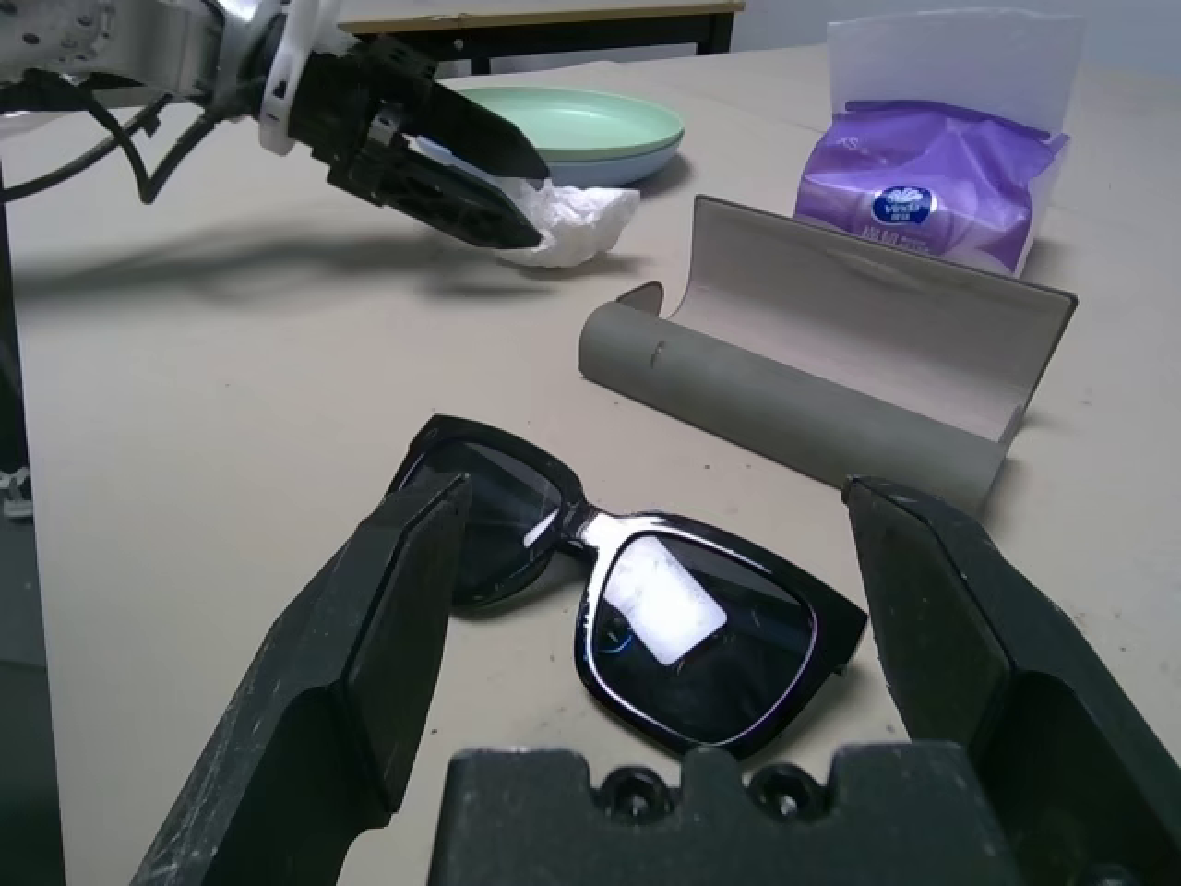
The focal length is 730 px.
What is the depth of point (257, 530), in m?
0.207
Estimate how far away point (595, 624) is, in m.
0.175
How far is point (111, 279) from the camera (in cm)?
33.1
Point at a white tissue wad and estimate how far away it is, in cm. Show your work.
Position in the image: (580, 222)
Opposite edges: (569, 187), (569, 266)
Span in pixels = 266 - 187 = 79 px
True span ≈ 3.8 cm
Distance from the camera = focal length * true span / span in pixels = 730 * 3.8 / 79 = 35.1 cm
